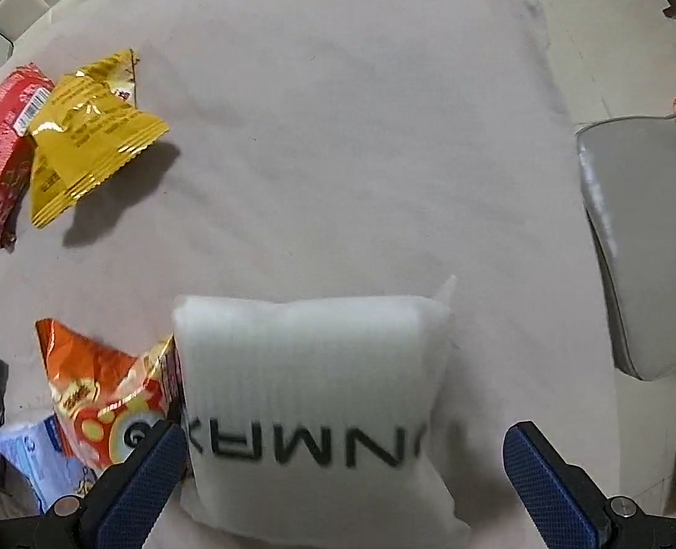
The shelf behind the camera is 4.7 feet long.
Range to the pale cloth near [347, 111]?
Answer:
0.160 m.
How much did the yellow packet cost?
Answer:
Can't tell from the photo.
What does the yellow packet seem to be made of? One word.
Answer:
Plastic
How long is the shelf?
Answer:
The shelf is 4.7 feet long.
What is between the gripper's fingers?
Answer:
It is a white, soft-looking package with dark lettering on it.
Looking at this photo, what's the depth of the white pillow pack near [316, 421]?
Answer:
0.110 m.
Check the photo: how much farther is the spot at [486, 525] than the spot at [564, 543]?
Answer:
0.089 m.
